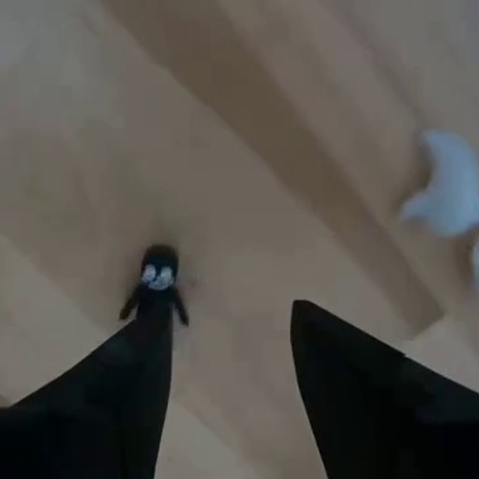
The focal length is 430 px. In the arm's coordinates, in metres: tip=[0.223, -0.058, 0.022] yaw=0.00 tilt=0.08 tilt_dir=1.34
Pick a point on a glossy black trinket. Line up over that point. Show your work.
Glossy black trinket: pixel (157, 277)
Where the gripper would land: (225, 273)
Offset right in the picture ≈ -0.020 m
Offset up in the picture ≈ 0.002 m
Picture right, in the arm's axes = (cos(yaw), sin(yaw)) = (cos(0.00), sin(0.00)) = (1.000, 0.000)
Picture up, in the arm's axes = (-sin(yaw), cos(yaw)) = (0.000, 1.000)
Move = offset right × picture right + offset up × picture up = -0.020 × (1.000, 0.000) + 0.002 × (0.000, 1.000) = (-0.020, 0.002) m
Goal = tip + move = (0.223, -0.058) + (-0.020, 0.002) = (0.203, -0.056) m
Length of the move = √((-0.020)² + 0.002²) = 0.02010 m
Lined up before the move (within 0.02 m)? 0.02010 ≥ 0.02, so no
